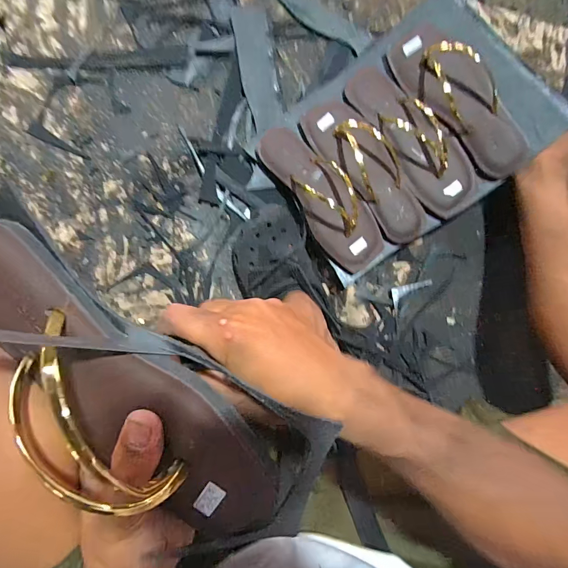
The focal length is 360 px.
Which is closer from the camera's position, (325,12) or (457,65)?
(457,65)

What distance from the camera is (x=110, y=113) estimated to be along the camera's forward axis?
0.513m

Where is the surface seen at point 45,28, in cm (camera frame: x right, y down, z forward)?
(-33.3, -35.6, 49.9)

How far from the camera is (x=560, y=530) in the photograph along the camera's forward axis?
23.5 cm

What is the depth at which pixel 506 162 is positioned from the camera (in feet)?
1.568

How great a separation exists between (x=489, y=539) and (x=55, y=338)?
0.299 m

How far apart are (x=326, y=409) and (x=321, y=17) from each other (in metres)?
0.570

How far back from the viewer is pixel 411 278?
563 mm

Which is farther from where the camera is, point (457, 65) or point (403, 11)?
point (403, 11)

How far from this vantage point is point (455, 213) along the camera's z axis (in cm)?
51.0

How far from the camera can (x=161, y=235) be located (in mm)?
528

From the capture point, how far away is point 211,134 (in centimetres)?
52.0

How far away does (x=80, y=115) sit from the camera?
0.510 metres

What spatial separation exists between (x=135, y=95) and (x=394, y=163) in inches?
15.09

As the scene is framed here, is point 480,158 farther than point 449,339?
No

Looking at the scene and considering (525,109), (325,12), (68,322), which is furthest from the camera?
(325,12)

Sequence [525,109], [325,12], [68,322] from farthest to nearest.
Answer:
1. [325,12]
2. [525,109]
3. [68,322]

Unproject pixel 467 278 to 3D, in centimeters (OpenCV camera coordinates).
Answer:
(29.0, -0.9, 56.6)

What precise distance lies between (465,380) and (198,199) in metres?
0.502

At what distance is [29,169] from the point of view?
49.7cm

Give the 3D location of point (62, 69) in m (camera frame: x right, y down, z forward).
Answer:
(-0.311, -0.301, 0.503)

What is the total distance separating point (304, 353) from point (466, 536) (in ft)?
0.553

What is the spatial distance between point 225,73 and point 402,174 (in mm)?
295
